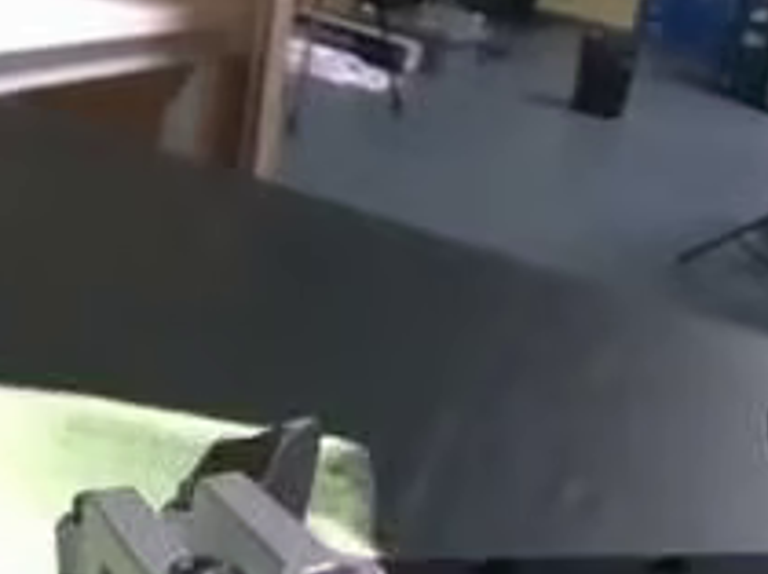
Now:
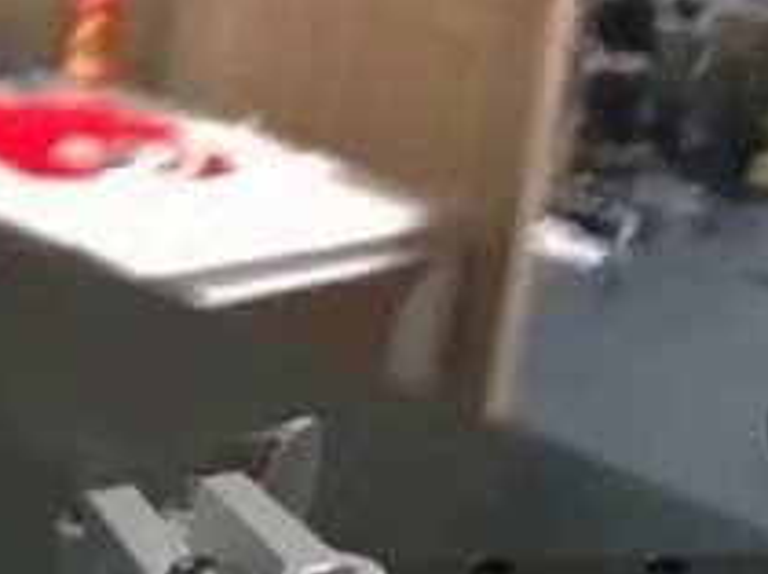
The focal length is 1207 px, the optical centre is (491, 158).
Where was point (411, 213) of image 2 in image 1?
[166, 15]
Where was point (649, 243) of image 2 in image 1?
[434, 69]
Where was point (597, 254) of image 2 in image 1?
[384, 81]
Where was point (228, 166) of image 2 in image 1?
out of view
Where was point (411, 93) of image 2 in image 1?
out of view
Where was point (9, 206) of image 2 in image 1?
out of view
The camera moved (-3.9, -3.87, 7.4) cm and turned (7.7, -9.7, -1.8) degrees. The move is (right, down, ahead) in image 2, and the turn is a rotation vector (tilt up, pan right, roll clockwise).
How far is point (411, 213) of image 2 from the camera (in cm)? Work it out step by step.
In image 1: (166, 15)
Lens distortion: small
Without the rotation = (166, 15) rotated by (-7.7, 9.7, 1.8) degrees = (381, 173)
Shift in y = 173 - 213 = -40 px
Pixels from centre = 173 - 158 = 15 px
Depth = (focal length * move down - pixels from centre * move ahead) / shift = (1207 * (-3.87) - 15 * 7.4) / (-40) = (-4671.09 - 111) / (-40) = -4782.09 / (-40) = 119.6 cm
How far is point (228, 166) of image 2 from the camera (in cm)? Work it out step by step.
In image 1: out of view, so can't triangulate
Depth: about 113.1 cm
